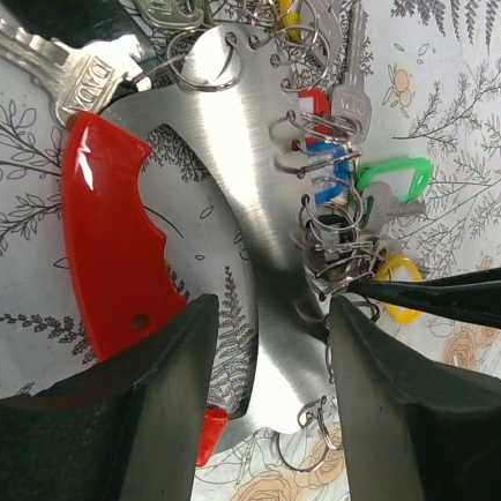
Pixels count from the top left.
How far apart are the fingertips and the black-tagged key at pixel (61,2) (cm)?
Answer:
Roughly 10.1 centimetres.
